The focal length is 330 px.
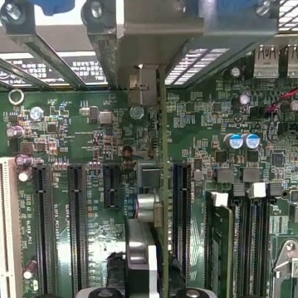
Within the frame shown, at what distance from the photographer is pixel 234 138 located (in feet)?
0.621

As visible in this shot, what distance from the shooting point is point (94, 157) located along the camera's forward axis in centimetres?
19.1

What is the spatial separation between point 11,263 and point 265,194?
0.148 m

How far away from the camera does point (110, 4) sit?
0.082 metres

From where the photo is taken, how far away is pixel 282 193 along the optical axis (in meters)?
0.199

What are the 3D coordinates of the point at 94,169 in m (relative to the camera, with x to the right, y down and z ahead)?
(-0.032, 0.012, 0.192)

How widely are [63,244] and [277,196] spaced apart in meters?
0.126

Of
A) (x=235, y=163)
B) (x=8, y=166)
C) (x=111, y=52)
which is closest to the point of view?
(x=111, y=52)

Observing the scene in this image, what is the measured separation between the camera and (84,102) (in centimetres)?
18.9

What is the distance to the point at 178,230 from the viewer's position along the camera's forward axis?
193 millimetres

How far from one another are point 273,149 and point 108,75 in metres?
0.108

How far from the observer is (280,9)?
129 mm

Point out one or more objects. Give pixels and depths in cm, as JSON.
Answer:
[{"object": "motherboard", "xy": [69, 131], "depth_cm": 18.9}, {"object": "gpu", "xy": [144, 280], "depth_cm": 12.2}]

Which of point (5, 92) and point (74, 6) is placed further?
point (5, 92)

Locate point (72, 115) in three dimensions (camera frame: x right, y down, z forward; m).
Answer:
(-0.045, -0.019, 0.189)

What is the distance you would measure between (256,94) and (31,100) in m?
0.130

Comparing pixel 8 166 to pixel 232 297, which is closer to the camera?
pixel 8 166

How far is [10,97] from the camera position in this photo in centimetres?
18.6
